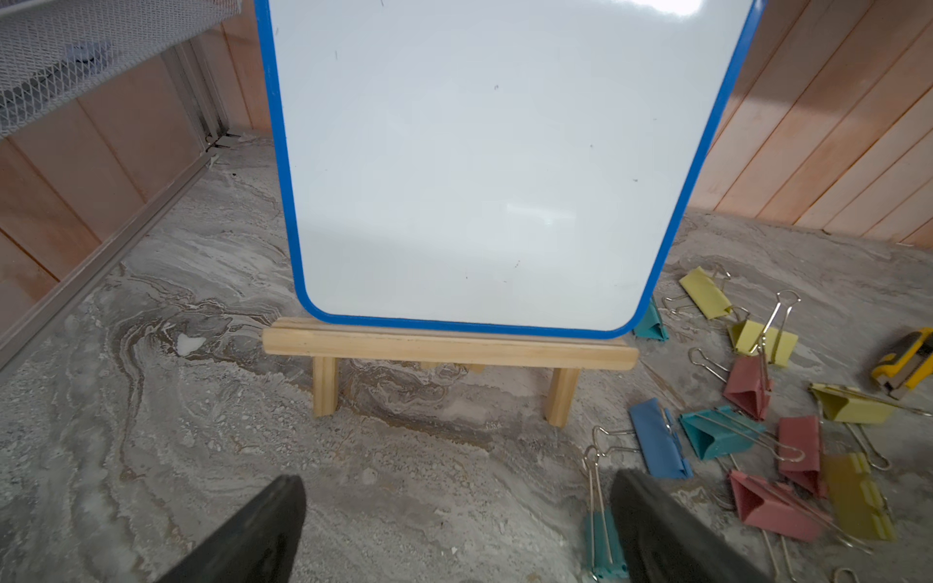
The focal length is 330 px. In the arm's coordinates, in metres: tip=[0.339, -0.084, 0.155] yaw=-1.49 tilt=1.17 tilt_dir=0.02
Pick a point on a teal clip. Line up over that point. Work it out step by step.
Teal clip: pixel (603, 540)
Going straight down, the gripper lands at: (428, 538)
Gap right in the picture ≈ 0.106 m
Gap up in the picture ≈ -0.003 m
Picture right, in the arm's axes = (cos(yaw), sin(yaw)) = (cos(-1.49), sin(-1.49)) = (0.081, -0.997)
Picture up, in the arm's axes = (-sin(yaw), cos(yaw)) = (0.997, 0.081)
Move = gap right × picture right + gap up × picture up = 0.106 × (0.081, -0.997) + (-0.003) × (0.997, 0.081) = (0.006, -0.106) m
New position = tip + move = (0.339, -0.084) + (0.006, -0.106) = (0.345, -0.190) m
Length of the move = √(0.006² + (-0.106)²) = 0.106 m
Lined up to begin with (within 0.02 m)? 0.106 ≥ 0.02, so no
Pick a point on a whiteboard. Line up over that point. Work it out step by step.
Whiteboard: pixel (480, 151)
Going straight down, the gripper lands at: (428, 538)
Gap right in the picture ≈ 0.008 m
Gap up in the picture ≈ 0.129 m
Picture right, in the arm's axes = (cos(yaw), sin(yaw)) = (cos(-1.49), sin(-1.49)) = (0.081, -0.997)
Picture up, in the arm's axes = (-sin(yaw), cos(yaw)) = (0.997, 0.081)
Move = gap right × picture right + gap up × picture up = 0.008 × (0.081, -0.997) + 0.129 × (0.997, 0.081) = (0.129, 0.002) m
New position = tip + move = (0.339, -0.084) + (0.129, 0.002) = (0.468, -0.082) m
Length of the move = √(0.129² + 0.002²) = 0.129 m
Lined up to begin with (within 0.02 m)? 0.129 ≥ 0.02, so no
